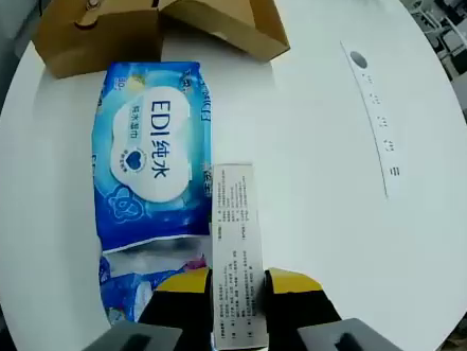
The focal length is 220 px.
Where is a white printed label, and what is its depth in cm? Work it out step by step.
Position in the image: (236, 244)
Edges: (213, 257), (261, 255)
Size in pixels = √((261 - 213)² + (257 - 255)²) = 48 px
Actual size ≈ 2.5 cm
Distance = focal length × actual size / size in pixels = 220 × 2.5 / 48 = 11.5 cm
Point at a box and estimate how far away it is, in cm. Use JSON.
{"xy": [74, 37], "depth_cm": 15.4}
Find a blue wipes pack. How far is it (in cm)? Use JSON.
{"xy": [151, 173], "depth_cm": 18.0}
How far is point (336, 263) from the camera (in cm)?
23.7
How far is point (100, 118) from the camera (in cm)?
18.2
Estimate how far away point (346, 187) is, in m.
0.262
